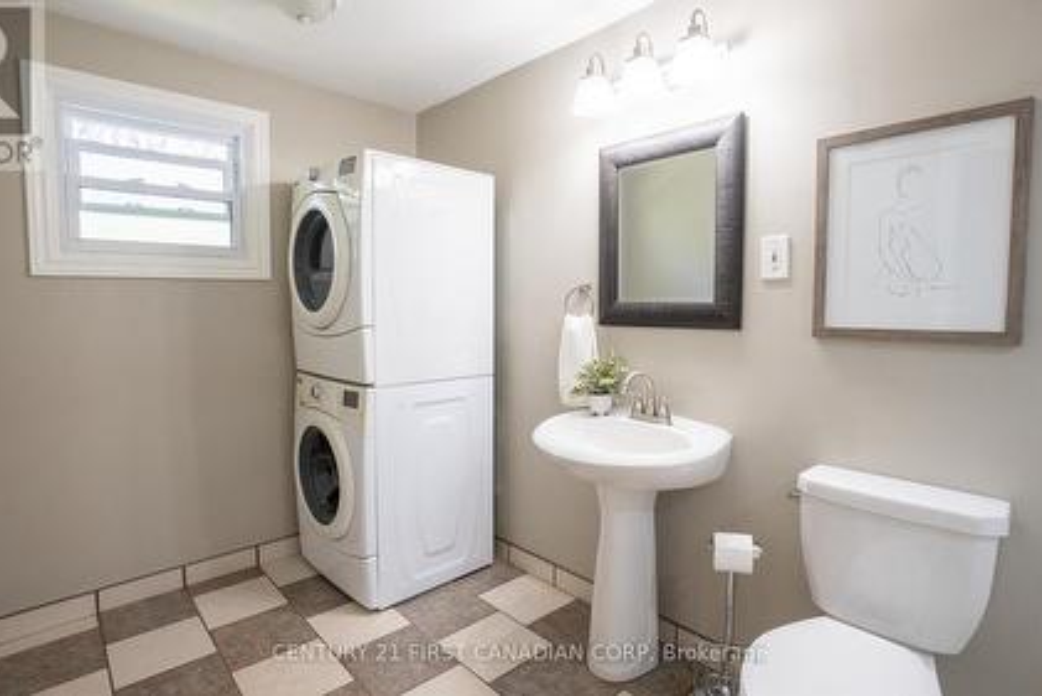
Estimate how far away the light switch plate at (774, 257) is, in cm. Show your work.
Edge pixels: (775, 234), (775, 280)
True size ≈ 13.6 cm
Size in pixels = 280 - 234 = 46 px
Focal length ≈ 550 px
Depth = focal length * true size / size in pixels = 550 * 13.6 / 46 = 162.6 cm
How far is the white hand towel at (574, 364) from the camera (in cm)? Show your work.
Edge pixels: (582, 314), (573, 406)
True size ≈ 34.3 cm
Size in pixels = sqrt((582 - 573)^2 + (406 - 314)^2) = 92 px
Depth = focal length * true size / size in pixels = 550 * 34.3 / 92 = 205.1 cm
